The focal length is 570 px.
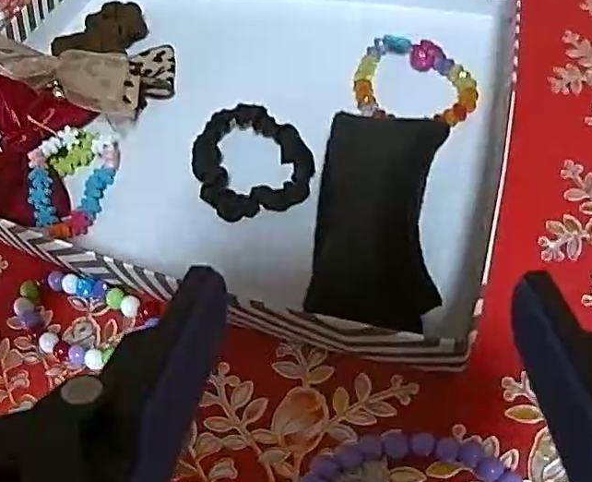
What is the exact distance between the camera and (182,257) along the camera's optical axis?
10.17 inches

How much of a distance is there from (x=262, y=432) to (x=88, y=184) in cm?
15.7

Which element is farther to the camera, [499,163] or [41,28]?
[41,28]

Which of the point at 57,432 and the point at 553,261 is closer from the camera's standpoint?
the point at 57,432

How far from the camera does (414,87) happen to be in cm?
28.8

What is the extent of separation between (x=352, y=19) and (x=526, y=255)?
0.604ft

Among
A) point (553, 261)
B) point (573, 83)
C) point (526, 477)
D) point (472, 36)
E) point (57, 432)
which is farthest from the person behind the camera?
point (472, 36)

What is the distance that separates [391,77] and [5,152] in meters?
0.222

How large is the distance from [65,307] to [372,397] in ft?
0.490

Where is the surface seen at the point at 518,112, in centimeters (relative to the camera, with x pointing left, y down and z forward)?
(-11.5, -6.4, 27.0)

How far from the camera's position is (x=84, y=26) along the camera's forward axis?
34.9 cm

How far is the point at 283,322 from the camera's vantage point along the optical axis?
0.676 feet

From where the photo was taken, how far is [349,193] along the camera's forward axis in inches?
8.99

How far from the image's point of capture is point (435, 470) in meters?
0.191

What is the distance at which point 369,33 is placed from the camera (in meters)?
0.316

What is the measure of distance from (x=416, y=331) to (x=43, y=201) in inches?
7.61

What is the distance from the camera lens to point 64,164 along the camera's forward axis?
0.297m

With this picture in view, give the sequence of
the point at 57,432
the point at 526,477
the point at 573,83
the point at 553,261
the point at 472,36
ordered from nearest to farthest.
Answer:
the point at 57,432, the point at 526,477, the point at 553,261, the point at 573,83, the point at 472,36

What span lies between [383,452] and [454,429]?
0.091 ft

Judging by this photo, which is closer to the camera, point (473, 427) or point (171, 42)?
point (473, 427)

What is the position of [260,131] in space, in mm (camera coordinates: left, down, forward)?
(19, -56, 289)

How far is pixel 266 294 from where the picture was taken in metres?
0.241

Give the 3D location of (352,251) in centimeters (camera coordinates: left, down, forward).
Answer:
(-2.1, 0.4, 21.3)
